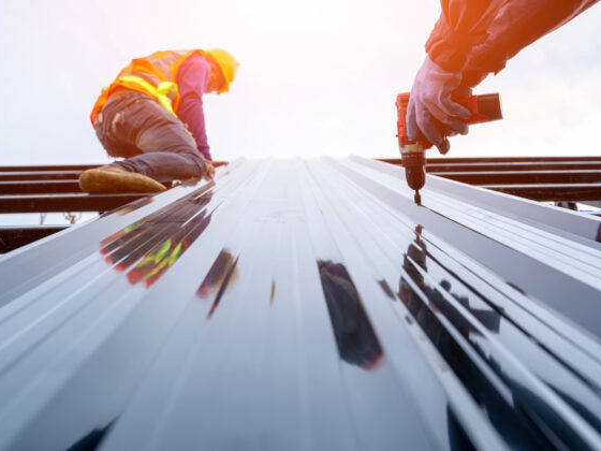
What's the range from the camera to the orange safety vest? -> It's 1.9 meters away.
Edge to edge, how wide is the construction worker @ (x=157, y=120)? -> My estimate is 0.5 meters.
